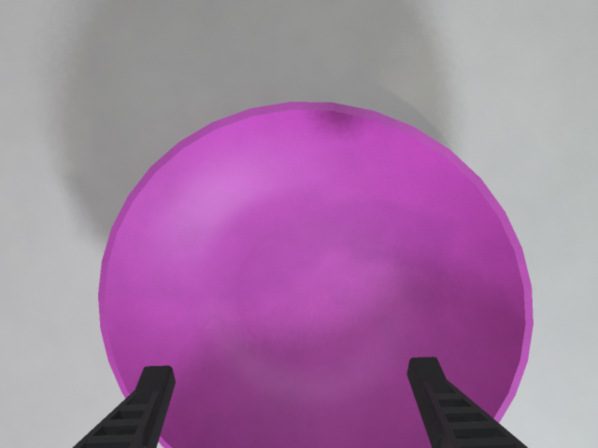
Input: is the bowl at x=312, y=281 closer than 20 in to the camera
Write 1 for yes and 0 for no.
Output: 1
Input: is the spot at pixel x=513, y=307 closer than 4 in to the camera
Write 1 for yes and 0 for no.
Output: 0
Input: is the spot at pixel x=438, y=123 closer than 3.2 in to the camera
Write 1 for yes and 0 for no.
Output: 0
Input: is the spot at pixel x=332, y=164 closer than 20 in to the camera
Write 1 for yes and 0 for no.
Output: 1
